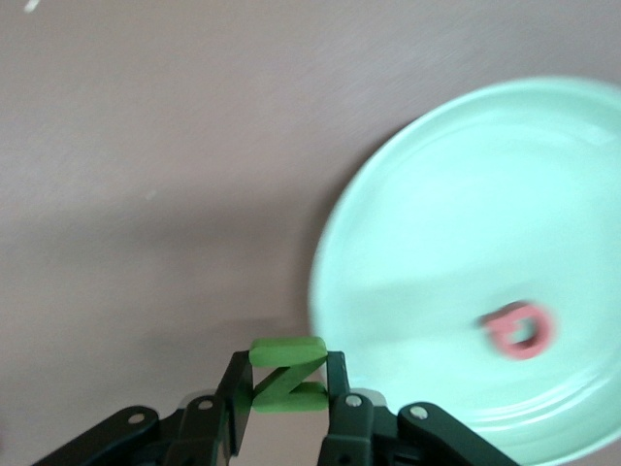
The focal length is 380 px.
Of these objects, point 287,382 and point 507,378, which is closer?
point 287,382

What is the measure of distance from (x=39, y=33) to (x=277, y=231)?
143 mm

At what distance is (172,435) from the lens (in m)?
0.11

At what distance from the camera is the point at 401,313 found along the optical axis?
20.0cm

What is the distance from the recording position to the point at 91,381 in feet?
0.68

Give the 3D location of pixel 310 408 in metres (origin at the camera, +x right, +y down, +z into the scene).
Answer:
(-0.001, 0.069, 0.149)

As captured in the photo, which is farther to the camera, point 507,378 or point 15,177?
point 507,378

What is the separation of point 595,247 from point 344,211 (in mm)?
137

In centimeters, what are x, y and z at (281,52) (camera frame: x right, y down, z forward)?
(-1.5, -8.6, 17.7)

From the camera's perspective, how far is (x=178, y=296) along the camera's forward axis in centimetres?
20.0

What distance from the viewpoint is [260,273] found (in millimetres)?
198

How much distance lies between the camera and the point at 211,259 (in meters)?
0.20

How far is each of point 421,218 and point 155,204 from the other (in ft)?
0.44

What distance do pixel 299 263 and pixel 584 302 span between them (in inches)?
6.14

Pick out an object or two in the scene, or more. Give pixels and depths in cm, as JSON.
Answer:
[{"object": "pink-red letter", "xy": [521, 327], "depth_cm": 20.3}]

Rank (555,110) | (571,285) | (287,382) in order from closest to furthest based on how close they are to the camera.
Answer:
(287,382) < (555,110) < (571,285)

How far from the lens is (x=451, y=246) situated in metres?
0.19

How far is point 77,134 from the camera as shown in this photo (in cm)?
18.1
